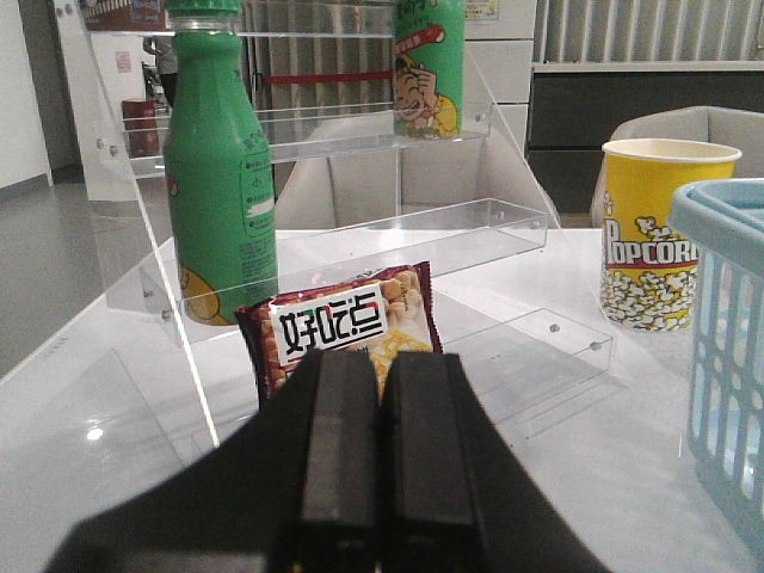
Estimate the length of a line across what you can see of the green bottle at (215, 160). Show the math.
True size ≈ 6.4 cm
Edge pixels: (165, 165), (269, 155)
Size in pixels = √((269 - 165)² + (165 - 155)²) = 104 px
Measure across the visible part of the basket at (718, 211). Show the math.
True size ≈ 20.2 cm
Edge pixels: (716, 180), (716, 501)
Size in pixels = 501 - 180 = 321 px
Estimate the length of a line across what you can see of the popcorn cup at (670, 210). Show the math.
True size ≈ 19.3 cm
Edge pixels: (669, 330), (672, 140)
Size in pixels = √((672 - 669)² + (330 - 140)²) = 190 px
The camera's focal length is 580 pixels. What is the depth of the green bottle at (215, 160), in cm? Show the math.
Depth = focal length × true size / size in pixels = 580 × 6.4 / 104 = 35.7 cm
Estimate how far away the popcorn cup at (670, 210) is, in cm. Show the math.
Depth = focal length × true size / size in pixels = 580 × 19.3 / 190 = 58.9 cm
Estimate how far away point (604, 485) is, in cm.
38.9
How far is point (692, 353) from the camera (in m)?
0.384
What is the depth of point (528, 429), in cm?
44.6
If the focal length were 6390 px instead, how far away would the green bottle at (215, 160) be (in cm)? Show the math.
Depth = focal length × true size / size in pixels = 6390 × 6.4 / 104 = 393.2 cm
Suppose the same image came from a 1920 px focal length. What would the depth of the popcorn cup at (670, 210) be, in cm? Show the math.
Depth = focal length × true size / size in pixels = 1920 × 19.3 / 190 = 195.0 cm
